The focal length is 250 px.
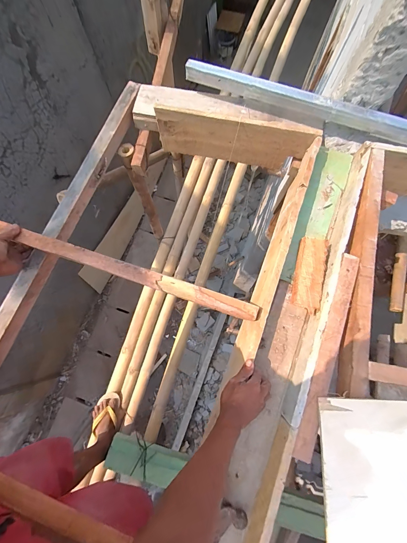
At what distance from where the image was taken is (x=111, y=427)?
3.336 feet

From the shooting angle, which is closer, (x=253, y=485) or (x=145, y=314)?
(x=253, y=485)

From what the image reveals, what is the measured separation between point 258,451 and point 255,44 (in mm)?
2246

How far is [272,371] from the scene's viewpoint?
0.574 m

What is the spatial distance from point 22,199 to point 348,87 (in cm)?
206.5

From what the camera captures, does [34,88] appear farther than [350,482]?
Yes

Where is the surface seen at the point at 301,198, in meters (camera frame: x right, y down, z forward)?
(0.240, -0.179, 0.606)

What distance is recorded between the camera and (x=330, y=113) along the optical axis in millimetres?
656

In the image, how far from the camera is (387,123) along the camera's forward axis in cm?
65.1

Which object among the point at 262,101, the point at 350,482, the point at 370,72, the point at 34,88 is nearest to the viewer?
the point at 350,482

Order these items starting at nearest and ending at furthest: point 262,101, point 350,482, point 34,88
point 350,482 < point 262,101 < point 34,88

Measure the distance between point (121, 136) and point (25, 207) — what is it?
152.3cm

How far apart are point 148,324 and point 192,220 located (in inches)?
23.27

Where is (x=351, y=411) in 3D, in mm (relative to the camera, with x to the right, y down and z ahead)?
(300, 284, 501)

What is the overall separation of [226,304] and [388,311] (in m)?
1.168

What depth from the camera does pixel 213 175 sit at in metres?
1.382

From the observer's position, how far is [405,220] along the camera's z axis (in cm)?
99.3

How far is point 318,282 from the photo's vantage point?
592mm

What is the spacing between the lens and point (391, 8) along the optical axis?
0.476m

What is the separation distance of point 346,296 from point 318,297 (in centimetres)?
5.9

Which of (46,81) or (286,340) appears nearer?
(286,340)

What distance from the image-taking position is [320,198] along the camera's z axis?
67.5 centimetres

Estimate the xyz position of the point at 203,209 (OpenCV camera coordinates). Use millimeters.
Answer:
(1, -340, 1348)
